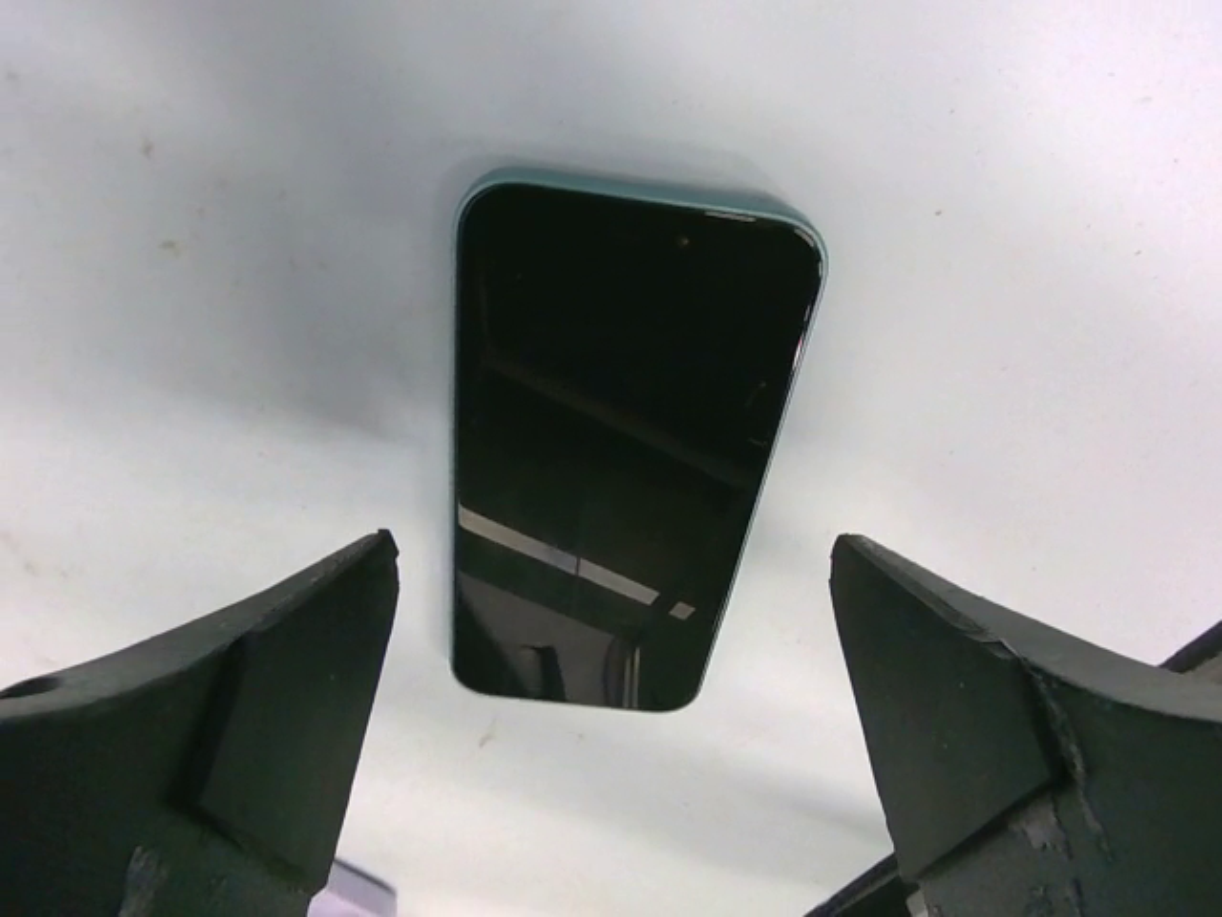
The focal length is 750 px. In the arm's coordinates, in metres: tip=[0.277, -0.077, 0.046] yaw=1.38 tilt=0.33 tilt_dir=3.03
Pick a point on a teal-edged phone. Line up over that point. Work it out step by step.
Teal-edged phone: pixel (621, 449)
Going straight down, the gripper lands at: (617, 480)
Error right in the image ≈ 0.000 m
Error up in the image ≈ 0.008 m
Image right, in the arm's axes = (cos(yaw), sin(yaw)) = (cos(1.38), sin(1.38)) = (0.190, 0.982)
Image up, in the arm's axes = (-sin(yaw), cos(yaw)) = (-0.982, 0.190)
Move = error right × image right + error up × image up = 0.000 × (0.190, 0.982) + 0.008 × (-0.982, 0.190) = (-0.008, 0.002) m
Target = tip + move = (0.277, -0.077) + (-0.008, 0.002) = (0.269, -0.075) m
Distance to move = √((-0.008)² + 0.002²) = 0.008 m
Already lined up (within 0.02 m)? 0.008 < 0.02, so yes
